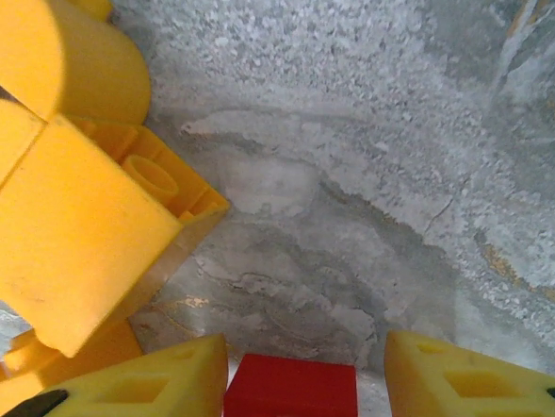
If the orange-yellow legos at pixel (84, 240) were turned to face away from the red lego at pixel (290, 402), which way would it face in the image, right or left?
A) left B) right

A

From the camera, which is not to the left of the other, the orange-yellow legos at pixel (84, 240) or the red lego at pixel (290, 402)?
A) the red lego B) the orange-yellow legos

A

